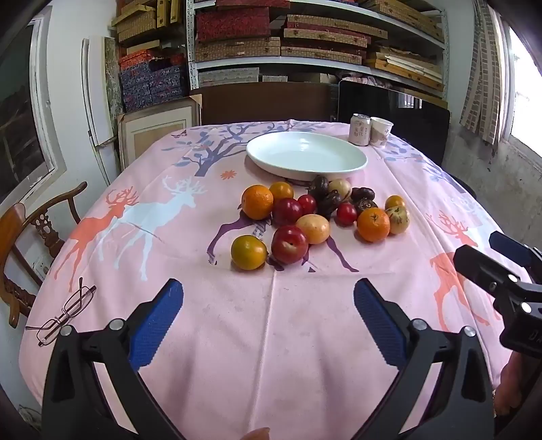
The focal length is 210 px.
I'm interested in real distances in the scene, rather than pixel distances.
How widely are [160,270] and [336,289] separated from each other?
19.7cm

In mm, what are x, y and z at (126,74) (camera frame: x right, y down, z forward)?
(-1042, -1099, 972)

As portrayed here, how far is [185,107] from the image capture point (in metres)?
1.10

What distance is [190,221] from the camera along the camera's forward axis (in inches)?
11.24

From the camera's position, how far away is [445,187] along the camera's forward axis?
1.177ft

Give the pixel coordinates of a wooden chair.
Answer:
[51,241]

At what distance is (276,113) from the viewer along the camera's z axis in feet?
3.90

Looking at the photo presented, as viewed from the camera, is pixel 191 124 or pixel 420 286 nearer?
pixel 420 286

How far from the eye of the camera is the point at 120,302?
173 millimetres

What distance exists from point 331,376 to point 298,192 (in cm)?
27.6

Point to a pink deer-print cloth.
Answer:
(237, 338)

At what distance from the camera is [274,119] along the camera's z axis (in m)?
1.21

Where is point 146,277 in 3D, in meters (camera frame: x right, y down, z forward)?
(-0.138, 0.062, 0.204)

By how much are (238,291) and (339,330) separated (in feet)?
0.35

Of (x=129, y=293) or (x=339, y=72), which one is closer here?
(x=129, y=293)

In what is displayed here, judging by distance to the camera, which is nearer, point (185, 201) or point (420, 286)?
point (420, 286)

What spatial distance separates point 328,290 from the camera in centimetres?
19.9

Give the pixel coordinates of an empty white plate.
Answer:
[307,155]

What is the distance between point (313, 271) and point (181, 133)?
2.272 feet

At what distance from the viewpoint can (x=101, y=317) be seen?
154mm

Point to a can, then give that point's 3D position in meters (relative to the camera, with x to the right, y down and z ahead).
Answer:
(360,129), at (0.267, -0.270, 0.517)
